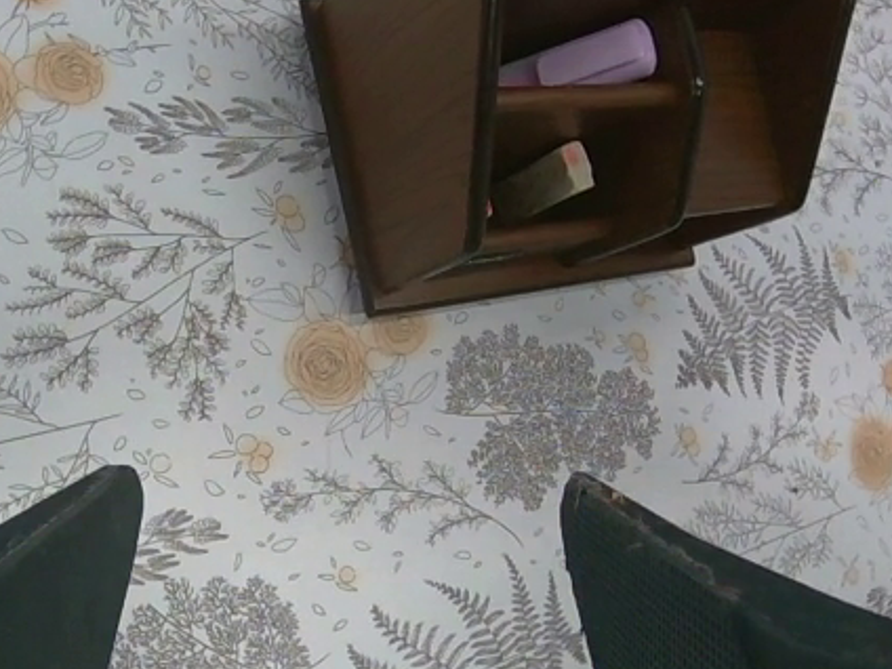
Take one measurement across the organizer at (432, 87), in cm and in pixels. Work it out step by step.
True size ~ 22.1 cm
Opposite edges: (322, 108), (848, 22)
Size in pixels = sqrt((848 - 322)**2 + (108 - 22)**2) = 533 px
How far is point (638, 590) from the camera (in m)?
0.107
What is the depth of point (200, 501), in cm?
33.8
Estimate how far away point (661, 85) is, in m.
0.320
